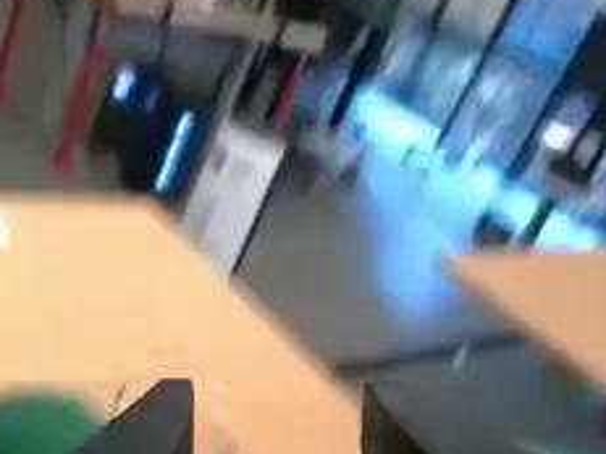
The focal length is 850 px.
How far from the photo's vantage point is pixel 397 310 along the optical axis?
3.61m

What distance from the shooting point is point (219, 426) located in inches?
42.98

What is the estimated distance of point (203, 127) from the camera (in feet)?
11.29

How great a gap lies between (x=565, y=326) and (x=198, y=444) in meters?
1.40

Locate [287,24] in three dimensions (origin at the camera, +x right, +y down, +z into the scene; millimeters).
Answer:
(-86, -892, 3840)

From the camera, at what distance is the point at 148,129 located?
137.13 inches

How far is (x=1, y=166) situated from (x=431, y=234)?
94.99 inches

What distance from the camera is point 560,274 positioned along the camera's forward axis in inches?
101.71

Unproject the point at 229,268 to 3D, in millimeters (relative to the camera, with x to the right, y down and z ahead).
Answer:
(-166, 93, 1849)

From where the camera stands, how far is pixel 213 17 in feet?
11.55

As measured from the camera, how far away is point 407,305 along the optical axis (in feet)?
12.17

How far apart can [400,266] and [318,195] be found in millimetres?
681

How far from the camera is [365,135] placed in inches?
192.32

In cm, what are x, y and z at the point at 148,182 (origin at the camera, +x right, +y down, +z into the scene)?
(-64.7, -18.2, 347.1)

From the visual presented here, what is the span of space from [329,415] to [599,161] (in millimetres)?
3183

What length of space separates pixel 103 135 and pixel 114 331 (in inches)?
100.35

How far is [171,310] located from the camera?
131.4cm
